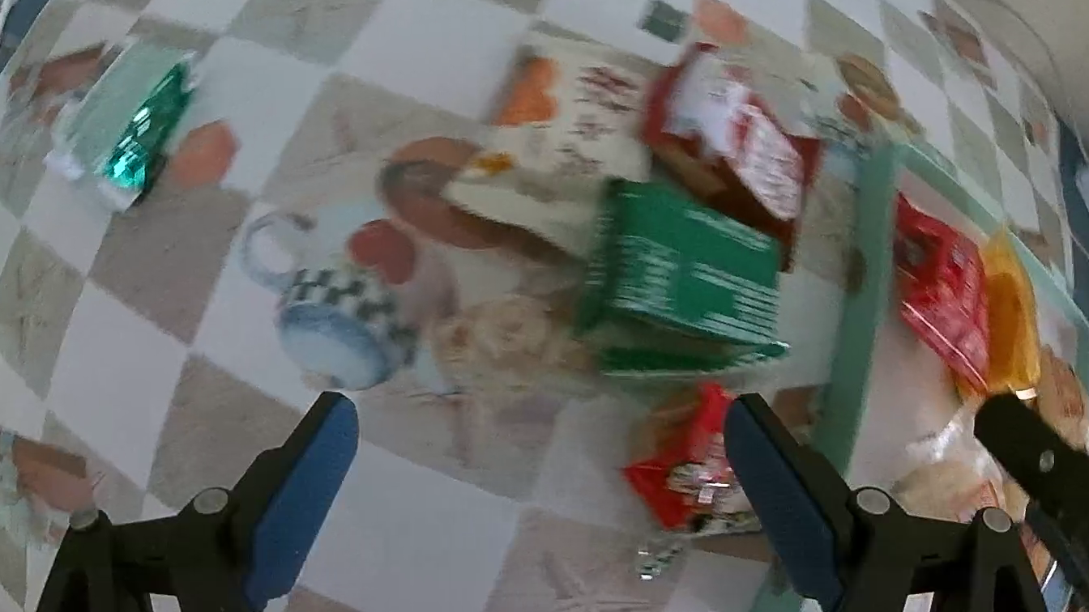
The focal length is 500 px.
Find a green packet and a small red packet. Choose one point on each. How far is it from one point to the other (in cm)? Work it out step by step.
Green packet: pixel (681, 282), depth ≈ 14.7 cm
Small red packet: pixel (937, 260), depth ≈ 15.8 cm
Difference across the image ≈ 12.2 cm
Depth difference = 15.8 - 14.7 = 1.1 cm
Distance = √(difference across the image² + depth difference²) = √(12.2² + 1.1²) = 12.2 cm
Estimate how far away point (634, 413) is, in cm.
16.9
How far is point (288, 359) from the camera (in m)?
0.15
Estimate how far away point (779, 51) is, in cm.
22.3
